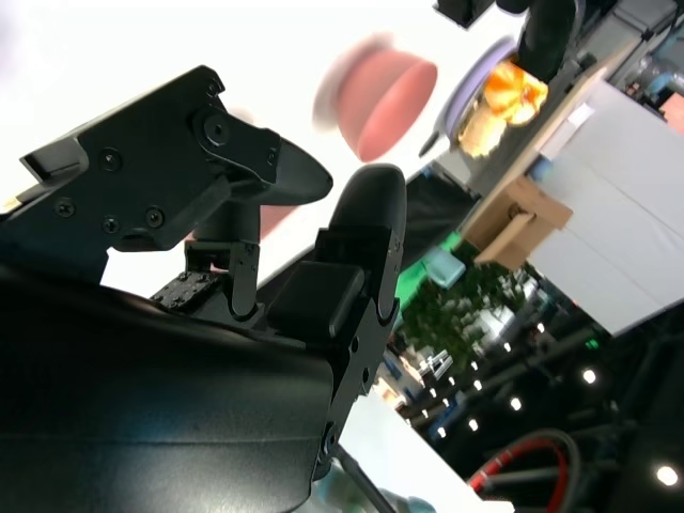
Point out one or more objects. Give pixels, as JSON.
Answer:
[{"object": "blurred pink bowl", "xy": [386, 95]}]

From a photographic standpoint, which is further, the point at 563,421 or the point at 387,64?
the point at 563,421

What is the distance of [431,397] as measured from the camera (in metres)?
5.42

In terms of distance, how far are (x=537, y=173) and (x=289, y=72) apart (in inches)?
78.14

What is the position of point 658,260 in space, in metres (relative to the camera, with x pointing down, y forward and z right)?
(0.006, 2.018, 1.522)

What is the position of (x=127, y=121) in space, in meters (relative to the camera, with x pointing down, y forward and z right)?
(-0.024, 0.073, -0.038)

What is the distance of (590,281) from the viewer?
7.412 ft

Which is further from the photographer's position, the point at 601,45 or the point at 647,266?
the point at 647,266

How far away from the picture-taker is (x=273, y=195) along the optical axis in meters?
0.10

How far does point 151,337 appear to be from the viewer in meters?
0.06

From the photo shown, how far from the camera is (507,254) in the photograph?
212.0 centimetres

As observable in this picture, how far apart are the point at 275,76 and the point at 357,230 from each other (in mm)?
248

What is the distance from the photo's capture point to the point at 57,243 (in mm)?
64

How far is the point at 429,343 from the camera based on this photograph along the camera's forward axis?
4023mm

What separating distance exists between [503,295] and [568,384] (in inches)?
66.43

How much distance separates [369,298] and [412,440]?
212.3 cm

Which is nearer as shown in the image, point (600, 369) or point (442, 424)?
point (600, 369)

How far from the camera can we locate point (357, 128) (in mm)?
389
